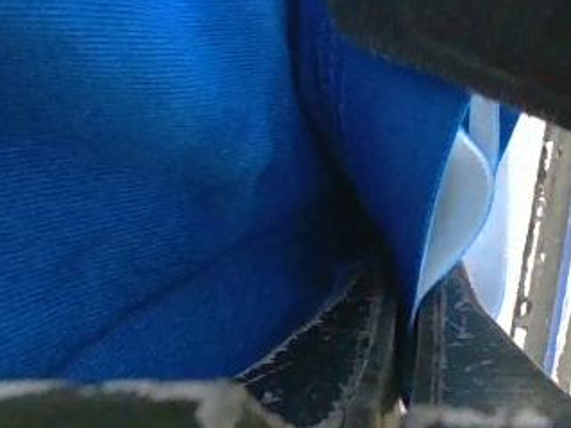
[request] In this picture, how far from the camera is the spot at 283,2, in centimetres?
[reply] 11.4 centimetres
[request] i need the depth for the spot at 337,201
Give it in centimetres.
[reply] 13.0 centimetres
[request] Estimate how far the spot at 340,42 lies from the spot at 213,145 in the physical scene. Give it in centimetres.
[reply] 2.5 centimetres
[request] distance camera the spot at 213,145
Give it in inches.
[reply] 4.1 inches
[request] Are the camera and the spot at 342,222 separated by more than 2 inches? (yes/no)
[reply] yes
